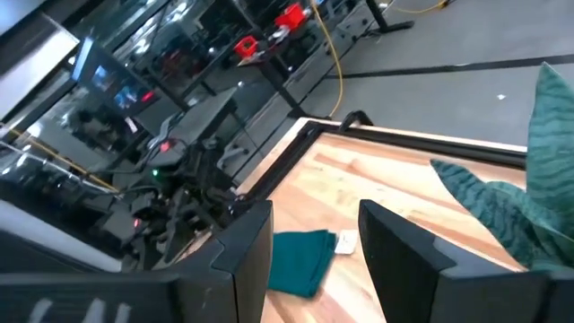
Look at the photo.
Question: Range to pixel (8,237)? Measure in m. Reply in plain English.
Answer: Close to 2.69 meters.

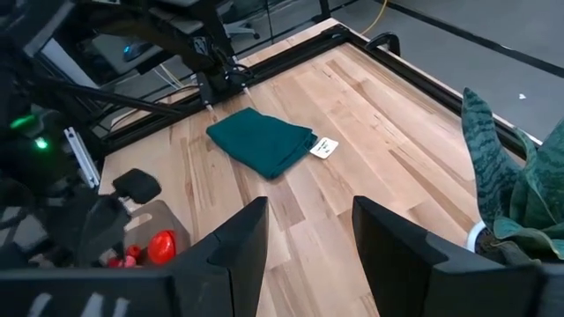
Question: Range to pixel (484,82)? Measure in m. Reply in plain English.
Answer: Close to 1.74 meters.

